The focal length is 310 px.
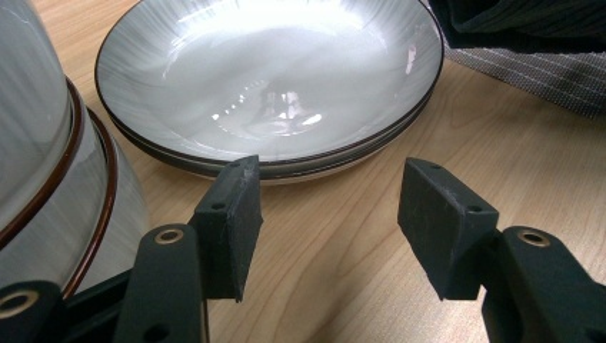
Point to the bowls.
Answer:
(43, 177)

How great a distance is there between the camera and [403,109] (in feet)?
0.455

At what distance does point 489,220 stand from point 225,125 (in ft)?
0.435

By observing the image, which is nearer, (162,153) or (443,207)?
(443,207)

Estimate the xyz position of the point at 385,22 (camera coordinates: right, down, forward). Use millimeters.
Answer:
(52, -95, 195)

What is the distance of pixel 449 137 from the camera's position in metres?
0.172

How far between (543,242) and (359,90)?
13.0 centimetres

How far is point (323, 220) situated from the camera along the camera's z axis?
0.147 meters

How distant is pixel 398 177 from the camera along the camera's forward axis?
0.159 m

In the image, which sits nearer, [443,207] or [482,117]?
[443,207]

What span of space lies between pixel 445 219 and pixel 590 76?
0.671 feet

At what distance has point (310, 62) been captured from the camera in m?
0.195

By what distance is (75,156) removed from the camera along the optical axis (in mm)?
71

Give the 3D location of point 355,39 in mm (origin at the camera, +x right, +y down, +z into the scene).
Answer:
(34, -86, 201)

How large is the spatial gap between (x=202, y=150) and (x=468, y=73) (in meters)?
0.174

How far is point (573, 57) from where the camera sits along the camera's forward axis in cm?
20.6

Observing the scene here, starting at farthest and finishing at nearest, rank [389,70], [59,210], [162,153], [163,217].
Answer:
[389,70] > [163,217] > [162,153] > [59,210]

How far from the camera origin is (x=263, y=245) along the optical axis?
0.462ft
